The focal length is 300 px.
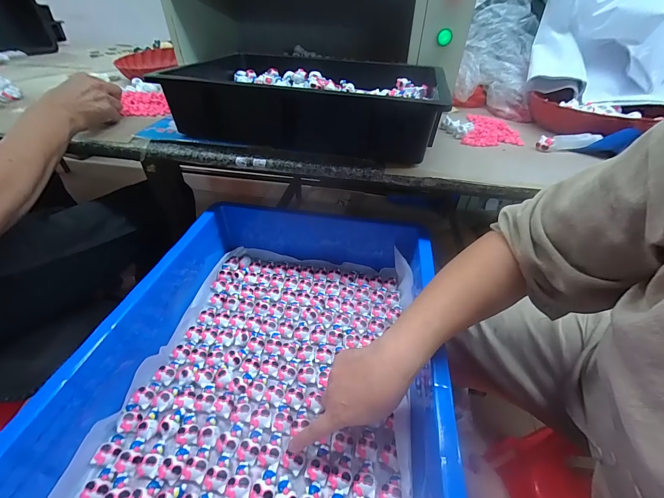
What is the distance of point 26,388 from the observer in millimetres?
421

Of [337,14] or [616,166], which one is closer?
[616,166]

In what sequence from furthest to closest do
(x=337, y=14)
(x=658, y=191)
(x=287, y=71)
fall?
(x=337, y=14), (x=287, y=71), (x=658, y=191)

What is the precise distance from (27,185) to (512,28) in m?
0.947

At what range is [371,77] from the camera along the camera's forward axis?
66.5 cm

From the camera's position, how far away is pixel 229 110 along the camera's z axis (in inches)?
18.02

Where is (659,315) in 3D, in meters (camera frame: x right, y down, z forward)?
(0.206, 0.042, 0.186)

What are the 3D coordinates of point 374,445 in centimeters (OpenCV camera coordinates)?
(5.0, 23.4, 35.0)

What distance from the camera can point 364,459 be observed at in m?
0.347

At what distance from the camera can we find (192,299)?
513 mm

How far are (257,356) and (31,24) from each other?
6.058ft

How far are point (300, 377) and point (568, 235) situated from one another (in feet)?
1.161

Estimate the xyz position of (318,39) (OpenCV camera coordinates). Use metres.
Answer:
(-0.042, -0.662, 0.935)

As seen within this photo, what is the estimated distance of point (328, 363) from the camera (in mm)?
436

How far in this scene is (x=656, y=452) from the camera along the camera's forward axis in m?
0.182

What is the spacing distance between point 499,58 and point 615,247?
0.614 metres

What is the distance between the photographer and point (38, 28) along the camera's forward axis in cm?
131.1

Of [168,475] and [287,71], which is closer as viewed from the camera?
[168,475]

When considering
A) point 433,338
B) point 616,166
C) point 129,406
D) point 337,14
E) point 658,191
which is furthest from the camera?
point 337,14

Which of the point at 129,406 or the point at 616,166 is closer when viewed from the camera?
the point at 616,166

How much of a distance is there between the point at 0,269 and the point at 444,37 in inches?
33.42

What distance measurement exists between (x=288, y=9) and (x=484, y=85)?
1.773 feet

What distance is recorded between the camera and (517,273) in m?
0.309
